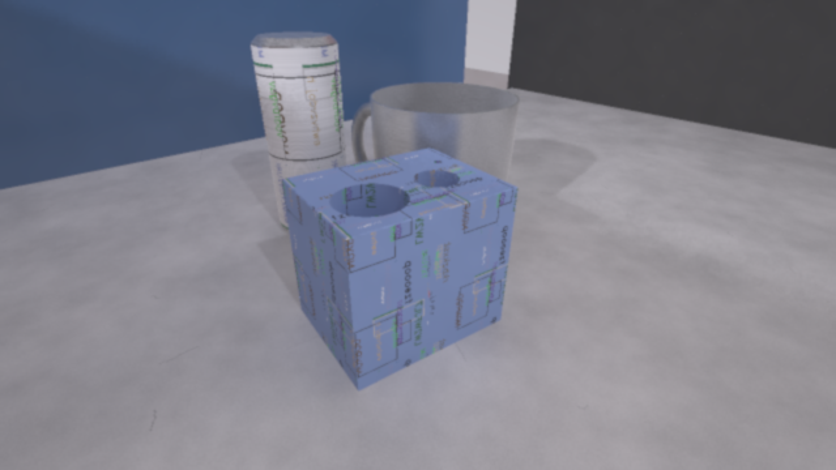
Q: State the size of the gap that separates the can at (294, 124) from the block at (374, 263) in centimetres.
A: 6.7 centimeters
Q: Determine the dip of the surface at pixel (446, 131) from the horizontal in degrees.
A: 90 deg
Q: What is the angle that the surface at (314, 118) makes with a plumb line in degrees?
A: 0 deg
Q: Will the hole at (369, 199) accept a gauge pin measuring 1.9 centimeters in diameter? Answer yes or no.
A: Yes
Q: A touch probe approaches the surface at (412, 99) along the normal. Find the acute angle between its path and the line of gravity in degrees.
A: 89 deg
